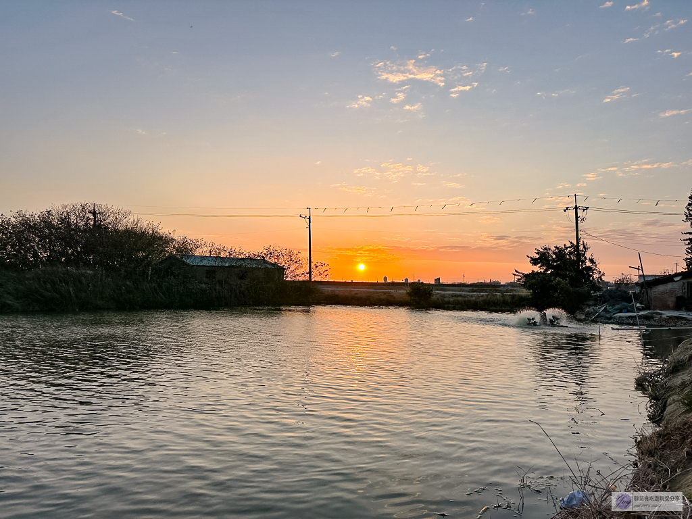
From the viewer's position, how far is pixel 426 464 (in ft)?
30.9

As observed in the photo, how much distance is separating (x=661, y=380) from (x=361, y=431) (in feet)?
33.5

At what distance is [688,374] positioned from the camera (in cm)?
1380

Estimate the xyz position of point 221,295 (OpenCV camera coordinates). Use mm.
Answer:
(-14653, 4272, 60562)

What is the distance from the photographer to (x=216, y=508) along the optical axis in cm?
745

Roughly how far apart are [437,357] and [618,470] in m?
14.4

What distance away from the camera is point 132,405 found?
13.5 meters

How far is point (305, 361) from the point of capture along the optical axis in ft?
70.2

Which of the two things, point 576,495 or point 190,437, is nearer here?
point 576,495

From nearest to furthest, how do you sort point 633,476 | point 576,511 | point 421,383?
point 576,511
point 633,476
point 421,383

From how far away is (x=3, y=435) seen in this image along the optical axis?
10.8 meters

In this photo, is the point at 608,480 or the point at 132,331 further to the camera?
the point at 132,331

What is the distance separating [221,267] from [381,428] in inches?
2480

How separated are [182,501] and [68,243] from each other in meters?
61.0

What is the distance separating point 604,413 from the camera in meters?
13.4

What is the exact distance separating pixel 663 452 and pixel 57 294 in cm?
5075

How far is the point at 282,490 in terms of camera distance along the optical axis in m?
8.12

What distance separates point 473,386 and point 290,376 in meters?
6.24

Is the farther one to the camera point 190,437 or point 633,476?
point 190,437

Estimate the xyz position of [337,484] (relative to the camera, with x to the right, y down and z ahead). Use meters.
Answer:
(-0.14, 3.70, 8.43)

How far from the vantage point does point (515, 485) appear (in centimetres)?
851

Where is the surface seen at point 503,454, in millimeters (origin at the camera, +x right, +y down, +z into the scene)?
(3091, 3819, 10039)

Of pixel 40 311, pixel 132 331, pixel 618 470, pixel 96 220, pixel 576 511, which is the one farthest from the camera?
pixel 96 220
